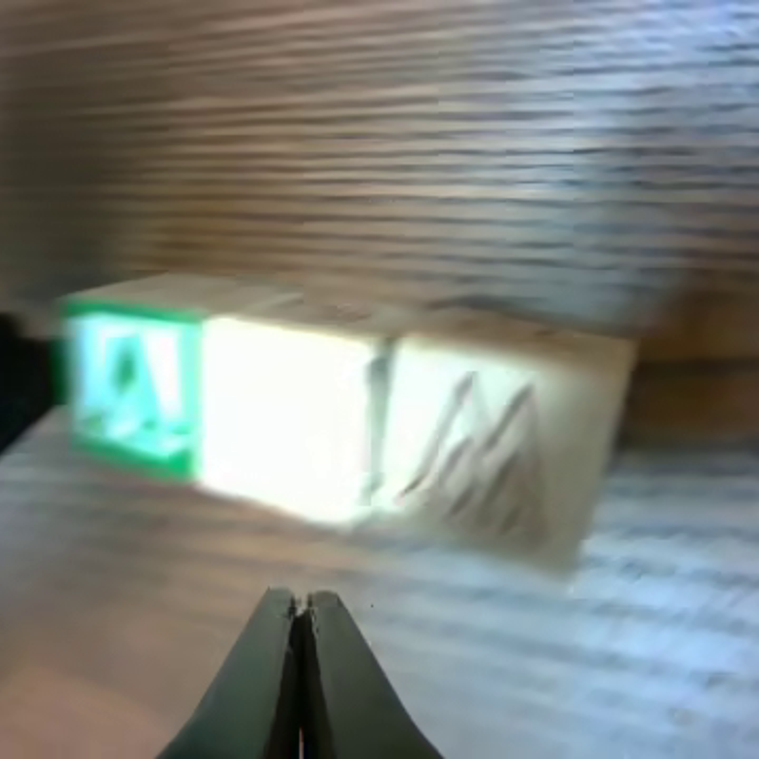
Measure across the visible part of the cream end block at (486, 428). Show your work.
Actual span: about 3.0 cm
Opposite edges: (389, 404), (607, 459)
Span in pixels = sqrt((607 - 389)^2 + (459 - 404)^2) = 225 px
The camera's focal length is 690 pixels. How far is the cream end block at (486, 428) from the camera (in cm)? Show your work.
Depth = focal length * actual span / span in pixels = 690 * 3.0 / 225 = 9.2 cm
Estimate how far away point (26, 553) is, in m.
0.202
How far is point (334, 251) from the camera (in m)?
0.131
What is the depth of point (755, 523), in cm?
10.8
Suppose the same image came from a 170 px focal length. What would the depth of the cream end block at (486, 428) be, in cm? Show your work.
Depth = focal length * actual span / span in pixels = 170 * 3.0 / 225 = 2.3 cm
